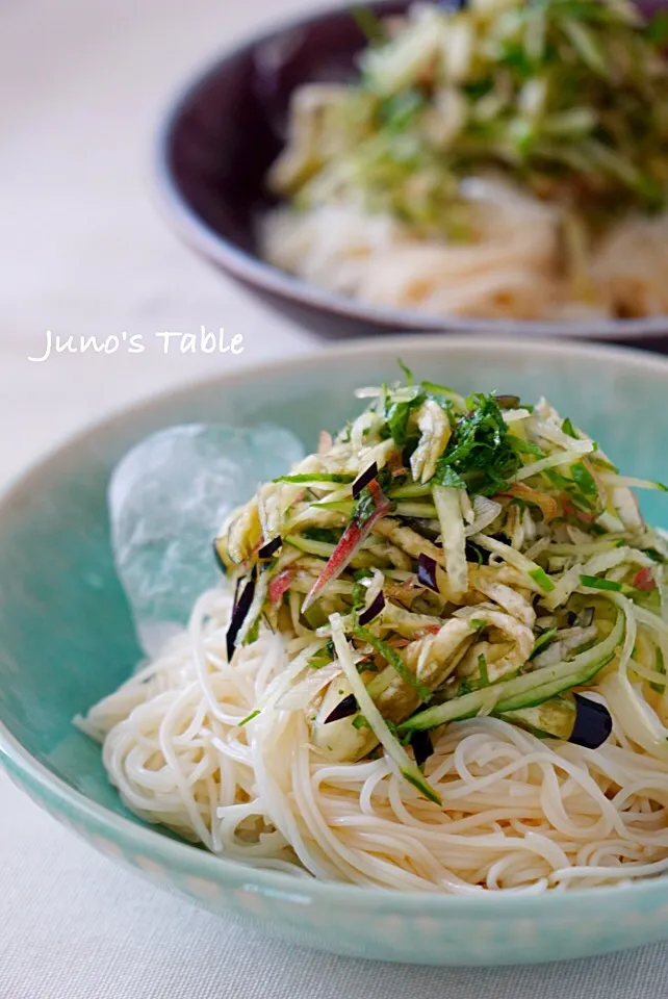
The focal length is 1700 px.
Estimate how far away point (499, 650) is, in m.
0.34
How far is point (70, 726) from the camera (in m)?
0.39
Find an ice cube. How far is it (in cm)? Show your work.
Location: (183, 513)
Endpoints: (137, 636), (233, 428)
Size in pixels = sqrt((233 - 137)^2 + (636 - 428)^2) = 229 px
Physical size: about 5.8 cm
Depth = focal length * physical size / size in pixels = 1700 * 5.8 / 229 = 43.1 cm
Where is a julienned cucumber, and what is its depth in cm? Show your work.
Location: (523, 686)
Endpoints: (401, 729), (623, 636)
Size in pixels = sqrt((623 - 401)^2 + (729 - 636)^2) = 241 px
Physical size: about 4.9 cm
Depth = focal length * physical size / size in pixels = 1700 * 4.9 / 241 = 34.6 cm
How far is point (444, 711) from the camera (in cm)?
34.1
